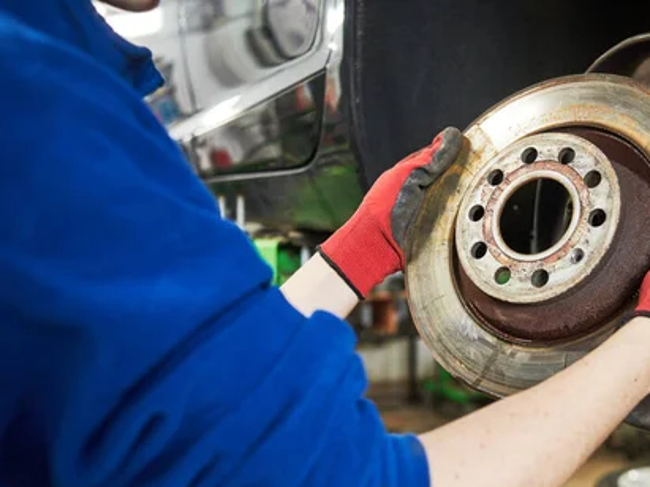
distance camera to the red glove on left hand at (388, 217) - 1.198 m
